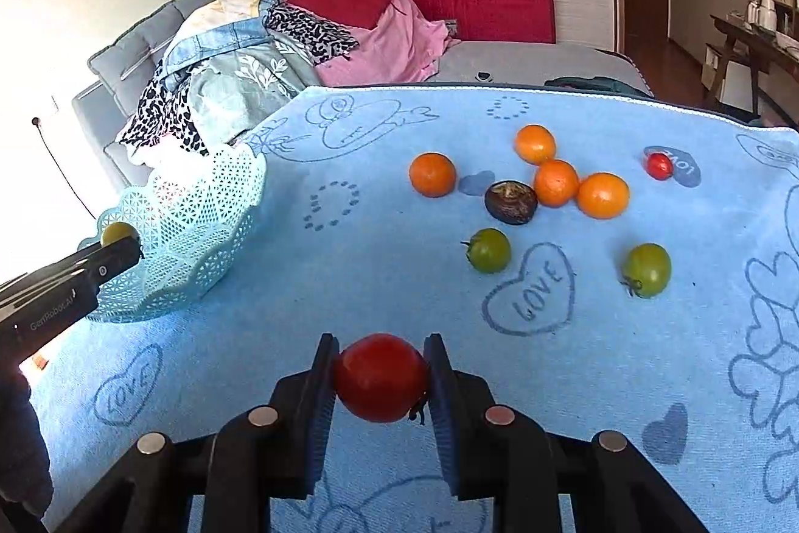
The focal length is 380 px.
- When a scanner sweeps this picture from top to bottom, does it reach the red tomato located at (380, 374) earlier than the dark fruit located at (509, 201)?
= no
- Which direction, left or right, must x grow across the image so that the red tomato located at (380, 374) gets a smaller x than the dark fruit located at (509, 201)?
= right
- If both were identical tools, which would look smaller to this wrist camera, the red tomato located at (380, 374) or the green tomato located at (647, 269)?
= the green tomato
